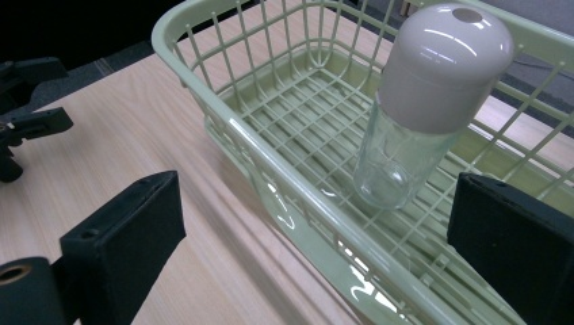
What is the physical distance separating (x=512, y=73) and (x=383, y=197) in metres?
1.519

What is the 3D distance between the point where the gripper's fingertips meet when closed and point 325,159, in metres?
0.206

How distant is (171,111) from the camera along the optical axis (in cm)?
39.3

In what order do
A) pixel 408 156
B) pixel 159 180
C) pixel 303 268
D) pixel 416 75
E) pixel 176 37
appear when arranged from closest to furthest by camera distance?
pixel 159 180 → pixel 416 75 → pixel 408 156 → pixel 176 37 → pixel 303 268

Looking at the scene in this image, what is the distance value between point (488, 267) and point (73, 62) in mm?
1572

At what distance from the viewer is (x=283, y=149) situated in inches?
12.69

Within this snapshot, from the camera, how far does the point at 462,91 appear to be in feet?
0.474

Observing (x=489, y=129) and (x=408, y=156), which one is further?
(x=489, y=129)

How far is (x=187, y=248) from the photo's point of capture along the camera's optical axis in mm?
288

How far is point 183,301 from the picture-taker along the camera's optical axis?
0.262 metres

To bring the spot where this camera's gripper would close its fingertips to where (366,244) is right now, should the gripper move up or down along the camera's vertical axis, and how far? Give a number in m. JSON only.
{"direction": "down", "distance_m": 0.029}

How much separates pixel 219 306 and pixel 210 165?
152mm

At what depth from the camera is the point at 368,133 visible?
214 mm

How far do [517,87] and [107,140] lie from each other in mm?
1585

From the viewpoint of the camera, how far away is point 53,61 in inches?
12.49

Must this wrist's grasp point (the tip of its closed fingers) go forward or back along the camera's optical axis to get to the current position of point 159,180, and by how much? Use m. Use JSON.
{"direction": "back", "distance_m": 0.031}

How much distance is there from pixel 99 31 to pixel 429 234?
1463mm

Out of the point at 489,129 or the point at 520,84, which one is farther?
the point at 520,84

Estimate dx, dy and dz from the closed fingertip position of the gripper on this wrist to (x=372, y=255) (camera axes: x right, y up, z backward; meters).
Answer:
(0.030, -0.033, -0.020)

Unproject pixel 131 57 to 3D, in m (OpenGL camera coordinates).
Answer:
(-0.762, 0.525, -1.447)

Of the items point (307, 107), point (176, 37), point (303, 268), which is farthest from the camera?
point (307, 107)

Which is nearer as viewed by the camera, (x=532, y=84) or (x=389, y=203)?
(x=389, y=203)

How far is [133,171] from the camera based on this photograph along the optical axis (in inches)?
13.44

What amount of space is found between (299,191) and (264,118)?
0.677ft

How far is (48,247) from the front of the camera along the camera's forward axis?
29.5 cm

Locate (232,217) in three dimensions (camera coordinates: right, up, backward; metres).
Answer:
(-0.055, -0.056, -0.304)

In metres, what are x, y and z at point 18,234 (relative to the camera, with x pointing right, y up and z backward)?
(-0.278, -0.074, -0.304)
